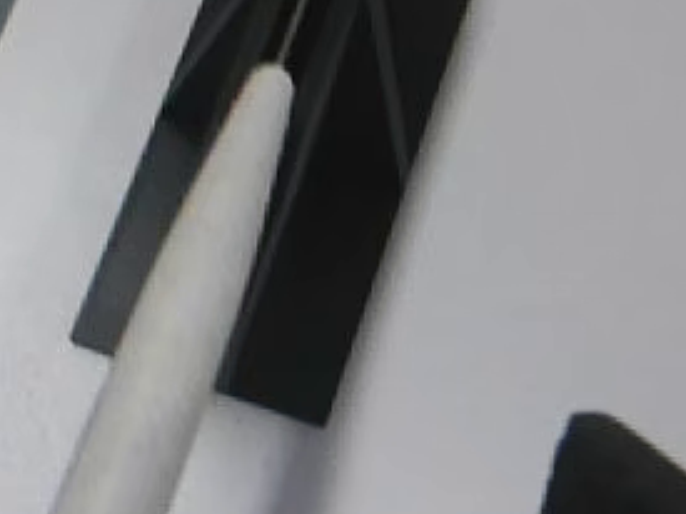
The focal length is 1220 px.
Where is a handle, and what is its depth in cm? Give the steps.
Location: (155, 385)
Edges: (99, 388), (197, 426)
Size in pixels = sqrt((197 - 99)^2 + (426 - 388)^2) = 105 px
True size: about 1.8 cm
Depth = focal length * true size / size in pixels = 1220 * 1.8 / 105 = 20.9 cm
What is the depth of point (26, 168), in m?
0.366
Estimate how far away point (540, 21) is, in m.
0.377
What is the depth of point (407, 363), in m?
0.353
